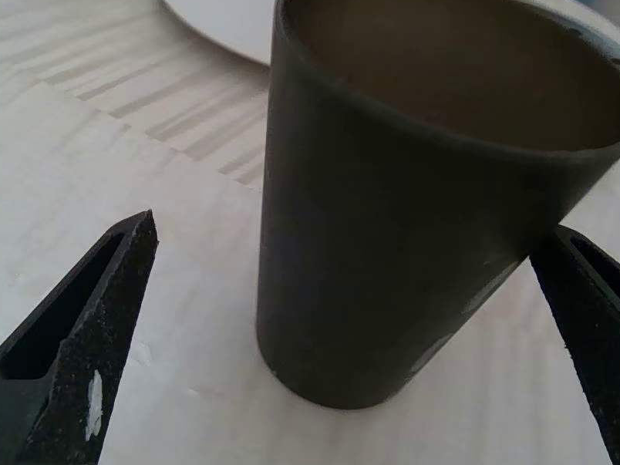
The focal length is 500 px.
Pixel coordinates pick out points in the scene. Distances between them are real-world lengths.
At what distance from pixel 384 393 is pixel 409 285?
0.073 meters

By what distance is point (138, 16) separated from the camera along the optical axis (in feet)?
1.101

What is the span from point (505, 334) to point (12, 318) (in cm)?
19.9

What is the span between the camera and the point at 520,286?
9.61 inches

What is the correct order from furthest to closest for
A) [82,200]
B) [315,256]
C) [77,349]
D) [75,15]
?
[75,15], [82,200], [315,256], [77,349]

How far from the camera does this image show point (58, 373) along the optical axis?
0.259ft

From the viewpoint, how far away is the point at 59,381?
3.12 inches

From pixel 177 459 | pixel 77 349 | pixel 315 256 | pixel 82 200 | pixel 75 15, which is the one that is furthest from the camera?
pixel 75 15

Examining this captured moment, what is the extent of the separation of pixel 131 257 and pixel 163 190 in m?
0.125

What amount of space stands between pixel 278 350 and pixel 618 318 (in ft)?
0.345

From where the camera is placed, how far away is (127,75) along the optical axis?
0.291m

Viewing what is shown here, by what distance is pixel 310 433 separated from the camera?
0.569 ft

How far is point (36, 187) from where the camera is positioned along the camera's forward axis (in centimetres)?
22.1

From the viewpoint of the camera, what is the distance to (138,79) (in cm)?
29.1

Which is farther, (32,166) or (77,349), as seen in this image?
(32,166)

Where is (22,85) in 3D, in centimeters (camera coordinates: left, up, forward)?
(15.2, 7.8, 26.5)

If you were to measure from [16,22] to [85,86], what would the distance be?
3.04 inches

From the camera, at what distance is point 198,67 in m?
0.310

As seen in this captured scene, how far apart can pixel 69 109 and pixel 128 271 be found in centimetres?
18.2

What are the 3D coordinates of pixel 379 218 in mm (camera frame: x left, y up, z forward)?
(-14, 3, 104)

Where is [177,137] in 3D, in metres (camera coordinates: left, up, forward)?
(0.068, 0.049, 0.263)

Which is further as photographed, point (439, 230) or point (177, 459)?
point (177, 459)
